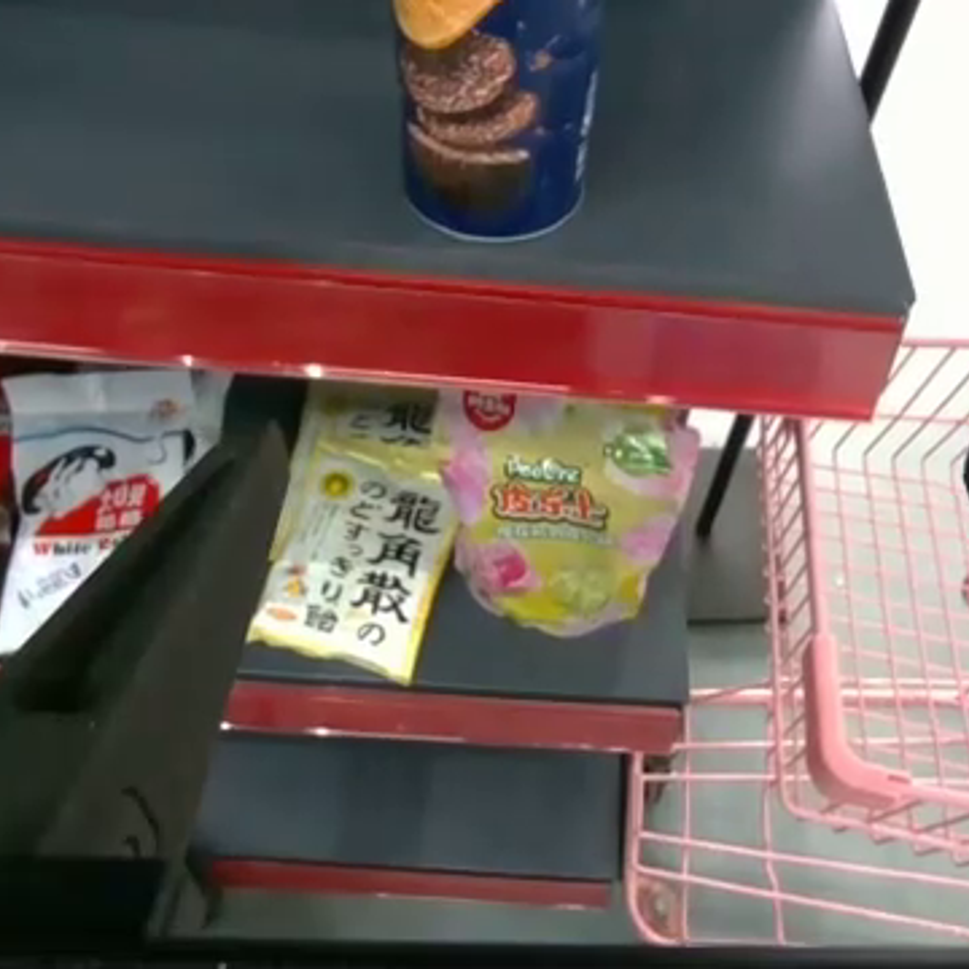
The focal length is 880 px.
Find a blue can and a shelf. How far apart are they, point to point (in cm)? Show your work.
Blue can: at (493, 111), depth ≈ 26.3 cm
Shelf: at (235, 283), depth ≈ 29.9 cm
Difference across the image ≈ 10.0 cm
Depth difference = 29.9 − 26.3 = 3.6 cm
Straight-line distance = √(difference across the image² + depth difference²) = √(10.0² + 3.6²) = 10.6 cm
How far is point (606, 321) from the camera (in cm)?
30.6
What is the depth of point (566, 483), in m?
0.57
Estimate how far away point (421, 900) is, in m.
0.99
